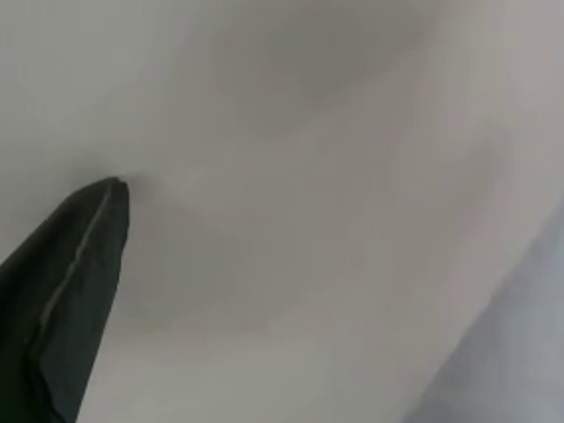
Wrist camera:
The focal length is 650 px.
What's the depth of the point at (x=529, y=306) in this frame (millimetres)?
636 mm
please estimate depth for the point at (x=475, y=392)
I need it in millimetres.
633 mm
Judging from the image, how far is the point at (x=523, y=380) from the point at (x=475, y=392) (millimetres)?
48 mm
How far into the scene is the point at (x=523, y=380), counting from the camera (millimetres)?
619 mm
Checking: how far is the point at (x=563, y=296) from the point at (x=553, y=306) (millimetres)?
14 mm
